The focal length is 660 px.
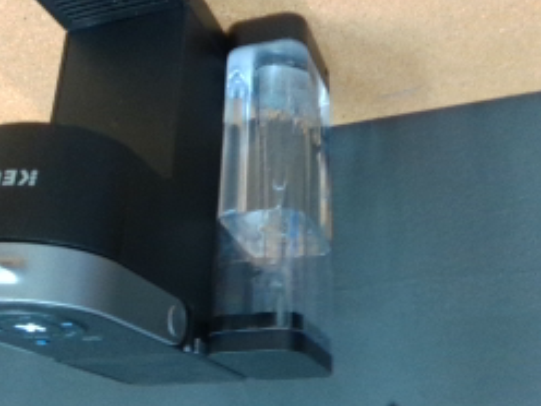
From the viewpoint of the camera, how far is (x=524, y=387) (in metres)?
0.618

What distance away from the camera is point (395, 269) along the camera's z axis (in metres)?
0.701

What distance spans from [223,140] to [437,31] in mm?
229

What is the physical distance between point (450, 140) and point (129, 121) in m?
0.374

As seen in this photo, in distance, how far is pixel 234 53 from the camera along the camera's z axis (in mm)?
612

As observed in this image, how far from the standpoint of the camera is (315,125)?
0.610 metres

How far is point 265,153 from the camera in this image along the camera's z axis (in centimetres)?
56.9

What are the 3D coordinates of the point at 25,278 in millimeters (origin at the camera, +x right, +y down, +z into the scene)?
(-136, 41, 373)

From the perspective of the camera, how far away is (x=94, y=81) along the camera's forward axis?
0.556 meters

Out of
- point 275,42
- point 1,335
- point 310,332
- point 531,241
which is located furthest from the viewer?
point 531,241

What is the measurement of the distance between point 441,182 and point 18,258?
477mm

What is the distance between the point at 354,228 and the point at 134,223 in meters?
0.349

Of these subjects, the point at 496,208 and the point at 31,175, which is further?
the point at 496,208

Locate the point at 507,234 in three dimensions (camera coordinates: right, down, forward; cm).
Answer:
(23.9, 3.2, 67.6)

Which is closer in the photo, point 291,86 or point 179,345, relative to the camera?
point 179,345

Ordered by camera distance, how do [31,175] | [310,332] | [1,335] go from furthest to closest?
[310,332]
[1,335]
[31,175]

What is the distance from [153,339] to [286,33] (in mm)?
297

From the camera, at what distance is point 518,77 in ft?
2.267

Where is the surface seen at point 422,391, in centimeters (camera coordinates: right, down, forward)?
(14.5, 18.0, 64.6)

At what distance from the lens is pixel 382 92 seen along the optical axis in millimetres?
723

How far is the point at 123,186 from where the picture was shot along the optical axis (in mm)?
428

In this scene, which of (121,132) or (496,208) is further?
(496,208)

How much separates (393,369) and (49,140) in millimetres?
414
